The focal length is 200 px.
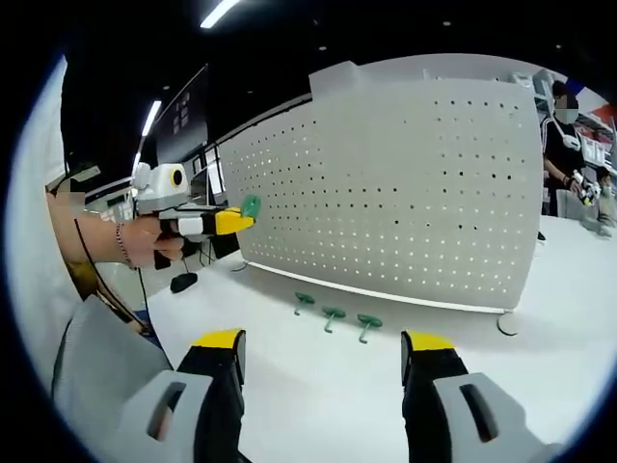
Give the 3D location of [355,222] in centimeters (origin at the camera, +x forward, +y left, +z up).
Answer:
(35.1, -6.2, 2.6)

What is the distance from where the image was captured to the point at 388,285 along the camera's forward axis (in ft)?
1.172

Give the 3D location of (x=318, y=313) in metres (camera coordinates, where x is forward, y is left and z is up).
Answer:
(0.361, 0.002, -0.141)

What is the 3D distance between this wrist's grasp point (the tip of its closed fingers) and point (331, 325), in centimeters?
21.9

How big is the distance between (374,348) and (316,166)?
0.318m

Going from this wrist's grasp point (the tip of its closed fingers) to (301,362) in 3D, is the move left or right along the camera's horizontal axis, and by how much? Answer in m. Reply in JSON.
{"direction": "left", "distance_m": 0.038}

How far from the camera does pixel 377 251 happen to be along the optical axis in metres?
0.346

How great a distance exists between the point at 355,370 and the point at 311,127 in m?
0.392

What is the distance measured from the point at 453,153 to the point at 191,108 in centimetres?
88.5

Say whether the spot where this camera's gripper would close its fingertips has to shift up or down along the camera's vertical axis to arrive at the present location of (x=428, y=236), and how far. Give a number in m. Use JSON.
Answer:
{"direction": "up", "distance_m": 0.056}

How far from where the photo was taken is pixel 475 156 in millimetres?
203

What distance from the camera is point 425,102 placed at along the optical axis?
21.2cm

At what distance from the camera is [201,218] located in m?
0.220

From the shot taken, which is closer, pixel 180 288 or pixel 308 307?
pixel 308 307

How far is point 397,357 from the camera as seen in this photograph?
0.768ft

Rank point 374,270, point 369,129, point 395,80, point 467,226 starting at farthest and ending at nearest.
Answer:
1. point 395,80
2. point 374,270
3. point 369,129
4. point 467,226

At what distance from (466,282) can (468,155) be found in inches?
7.80

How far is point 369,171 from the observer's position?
0.993 ft

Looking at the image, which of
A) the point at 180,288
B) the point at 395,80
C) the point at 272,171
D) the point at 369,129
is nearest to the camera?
the point at 369,129

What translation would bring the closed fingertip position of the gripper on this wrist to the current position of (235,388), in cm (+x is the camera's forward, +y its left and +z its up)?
(-6.0, 4.9, -1.3)

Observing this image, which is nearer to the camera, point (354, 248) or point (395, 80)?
point (354, 248)

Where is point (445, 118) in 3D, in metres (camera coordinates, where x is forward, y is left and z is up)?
(0.206, -0.174, 0.164)

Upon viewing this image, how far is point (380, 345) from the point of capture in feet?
0.865

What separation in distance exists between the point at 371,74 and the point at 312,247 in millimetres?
2964

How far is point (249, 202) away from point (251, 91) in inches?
149.14

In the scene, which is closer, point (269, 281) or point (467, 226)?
point (467, 226)

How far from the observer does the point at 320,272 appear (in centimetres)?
44.3
